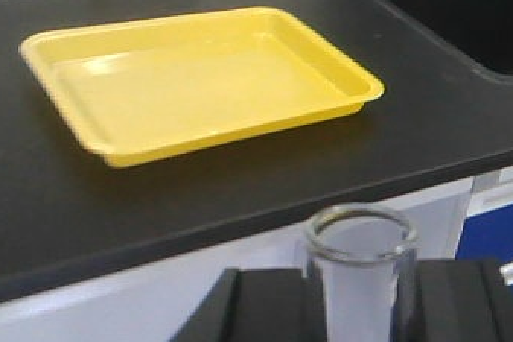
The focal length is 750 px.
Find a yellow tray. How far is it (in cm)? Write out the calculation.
Pixel: (165, 87)
Endpoints: (54, 102), (356, 65)
Size in pixels = sqrt((356 - 54)^2 + (102 - 65)^2) = 304 px
Real size ≈ 33.6 cm
Distance from the camera = focal length * real size / size in pixels = 750 * 33.6 / 304 = 82.9 cm
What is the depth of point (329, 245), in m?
0.115
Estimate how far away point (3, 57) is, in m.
0.859
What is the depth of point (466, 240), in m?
0.921
